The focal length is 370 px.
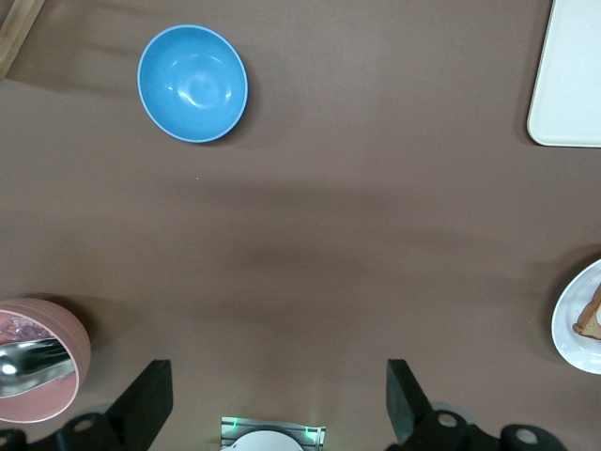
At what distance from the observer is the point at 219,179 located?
0.529m

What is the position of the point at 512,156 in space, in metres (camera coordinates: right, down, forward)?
(0.297, -0.104, 0.514)

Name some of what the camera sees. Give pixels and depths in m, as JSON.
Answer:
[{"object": "plate", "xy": [565, 336], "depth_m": 0.584}]

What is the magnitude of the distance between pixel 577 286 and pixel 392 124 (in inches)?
15.02

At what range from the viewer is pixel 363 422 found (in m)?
0.666

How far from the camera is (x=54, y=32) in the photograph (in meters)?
0.471

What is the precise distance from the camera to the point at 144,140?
512 mm

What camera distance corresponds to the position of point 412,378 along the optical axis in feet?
0.431

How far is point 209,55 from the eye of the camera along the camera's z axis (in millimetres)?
459

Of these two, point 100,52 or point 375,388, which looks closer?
point 100,52

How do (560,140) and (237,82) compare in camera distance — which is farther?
(560,140)

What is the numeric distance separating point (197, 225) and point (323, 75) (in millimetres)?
282

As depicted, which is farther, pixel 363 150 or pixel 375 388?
pixel 375 388

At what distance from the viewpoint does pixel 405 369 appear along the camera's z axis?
0.137 meters

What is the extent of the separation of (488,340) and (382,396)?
0.207 meters

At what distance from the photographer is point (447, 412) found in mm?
108

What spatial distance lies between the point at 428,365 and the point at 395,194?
1.016 feet

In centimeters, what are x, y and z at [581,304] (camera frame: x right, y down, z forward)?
(44.8, 12.1, 58.0)
